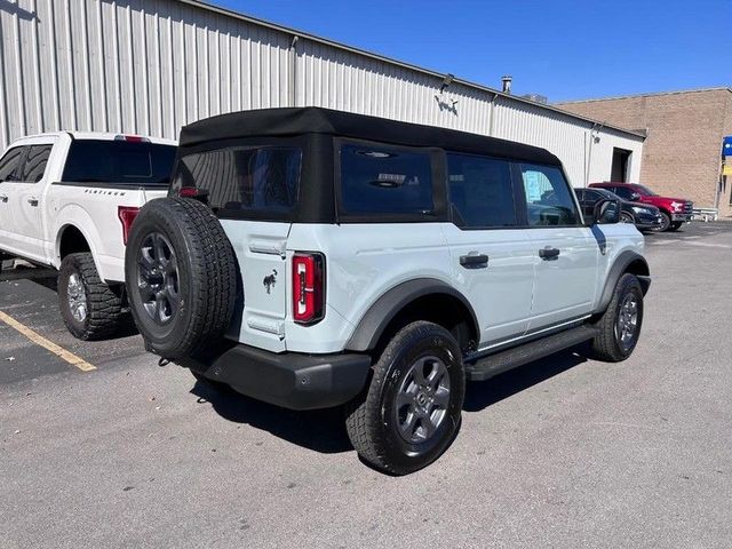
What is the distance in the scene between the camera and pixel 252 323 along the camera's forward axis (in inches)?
120

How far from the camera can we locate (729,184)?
124ft

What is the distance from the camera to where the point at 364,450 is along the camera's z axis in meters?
3.13

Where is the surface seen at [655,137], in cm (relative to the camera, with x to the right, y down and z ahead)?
(1809, -853, 3612)

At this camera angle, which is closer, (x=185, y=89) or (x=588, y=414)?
(x=588, y=414)

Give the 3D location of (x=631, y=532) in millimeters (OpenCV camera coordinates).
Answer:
(1264, 1226, 2754)

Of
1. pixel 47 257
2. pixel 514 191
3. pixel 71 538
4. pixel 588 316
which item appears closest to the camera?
pixel 71 538

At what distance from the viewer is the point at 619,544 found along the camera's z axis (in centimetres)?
265

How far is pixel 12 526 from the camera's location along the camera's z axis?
2.73 meters

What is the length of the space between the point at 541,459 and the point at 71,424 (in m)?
3.06

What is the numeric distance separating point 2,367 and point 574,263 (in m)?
4.87

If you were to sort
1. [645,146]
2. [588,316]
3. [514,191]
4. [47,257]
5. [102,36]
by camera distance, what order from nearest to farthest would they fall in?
[514,191] → [588,316] → [47,257] → [102,36] → [645,146]

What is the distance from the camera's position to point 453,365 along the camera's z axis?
3.45 meters

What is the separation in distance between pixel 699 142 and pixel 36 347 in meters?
38.4

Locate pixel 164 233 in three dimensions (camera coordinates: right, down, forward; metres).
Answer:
(-1.06, -0.21, 3.04)

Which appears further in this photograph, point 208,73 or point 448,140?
point 208,73

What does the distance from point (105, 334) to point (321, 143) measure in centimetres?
380

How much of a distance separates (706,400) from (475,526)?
276cm

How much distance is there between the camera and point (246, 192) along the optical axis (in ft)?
10.7

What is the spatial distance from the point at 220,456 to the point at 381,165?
1961mm

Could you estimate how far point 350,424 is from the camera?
3.14 meters

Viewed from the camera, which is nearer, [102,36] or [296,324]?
[296,324]

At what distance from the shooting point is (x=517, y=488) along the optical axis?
3.14m
